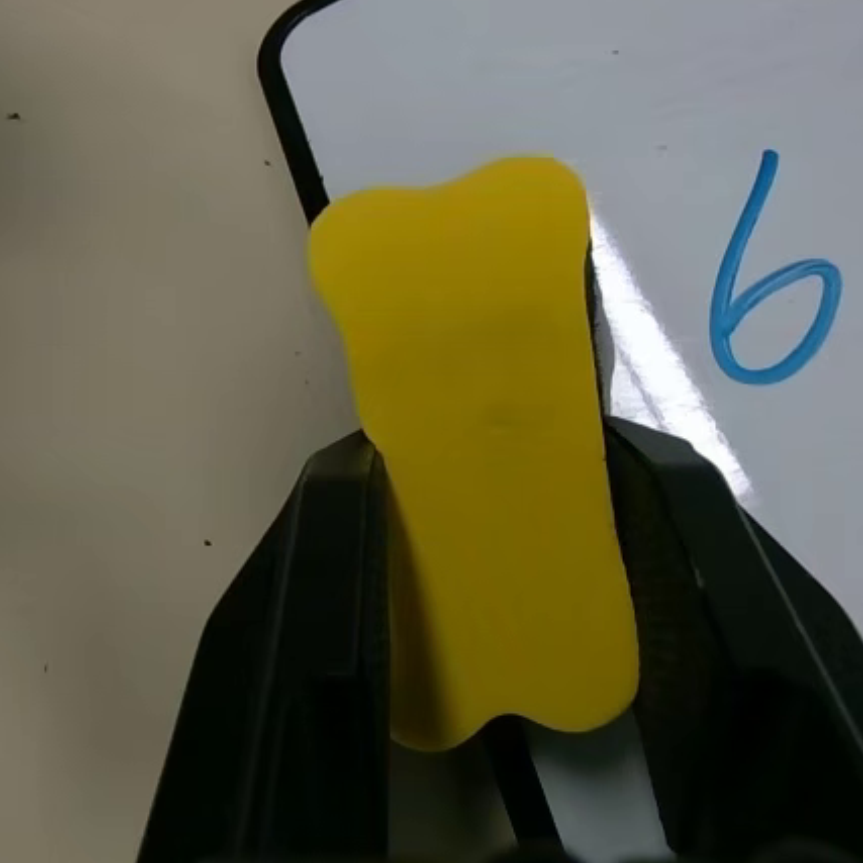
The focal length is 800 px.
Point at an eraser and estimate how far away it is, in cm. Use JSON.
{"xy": [486, 445], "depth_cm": 8.6}
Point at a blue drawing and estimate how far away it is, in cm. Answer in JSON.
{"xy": [775, 281], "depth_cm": 10.9}
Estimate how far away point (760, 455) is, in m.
0.103
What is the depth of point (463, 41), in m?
0.128
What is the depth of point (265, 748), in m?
0.057
